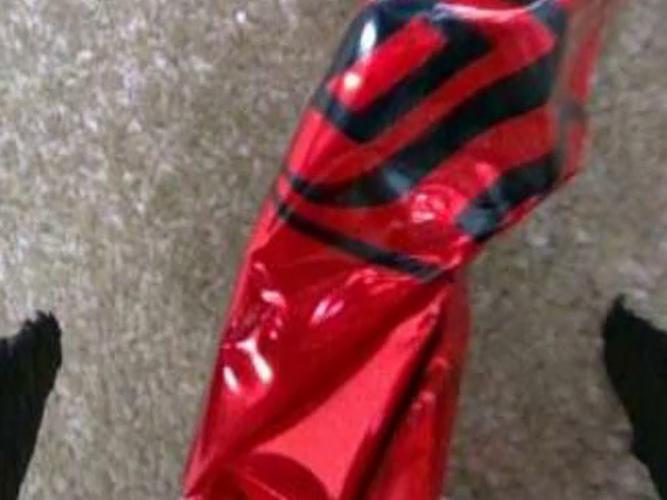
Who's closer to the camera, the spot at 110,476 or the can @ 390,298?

The can @ 390,298.

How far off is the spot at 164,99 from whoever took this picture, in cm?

Roughly 15.8 cm.

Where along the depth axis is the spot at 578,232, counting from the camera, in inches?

Roughly 5.0 in.

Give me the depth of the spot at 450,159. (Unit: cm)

Roughly 9.5 cm.

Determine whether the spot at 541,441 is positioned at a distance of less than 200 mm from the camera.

Yes.

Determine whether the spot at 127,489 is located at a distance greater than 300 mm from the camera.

No.

